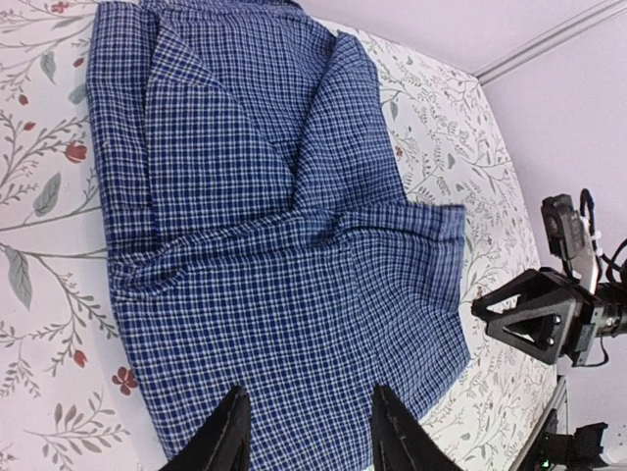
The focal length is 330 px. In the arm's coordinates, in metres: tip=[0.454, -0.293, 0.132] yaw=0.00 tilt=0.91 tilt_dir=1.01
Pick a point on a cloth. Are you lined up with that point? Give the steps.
Cloth: pixel (277, 269)
Going straight down, the gripper lands at: (208, 363)
Error right in the image ~ 0.042 m
Error up in the image ~ 0.060 m
Image right, in the arm's axes = (cos(yaw), sin(yaw)) = (cos(0.00), sin(0.00)) = (1.000, 0.000)
Image up, in the arm's axes = (-sin(yaw), cos(yaw)) = (0.000, 1.000)
Move = error right * image right + error up * image up = 0.042 * (1.000, 0.000) + 0.060 * (0.000, 1.000) = (0.042, 0.060) m
New position = tip + move = (0.454, -0.293) + (0.042, 0.060) = (0.496, -0.233) m
Distance to move = sqrt(0.042**2 + 0.060**2) = 0.073 m
Lined up (within 0.02 m)? 0.073 >= 0.02, so no
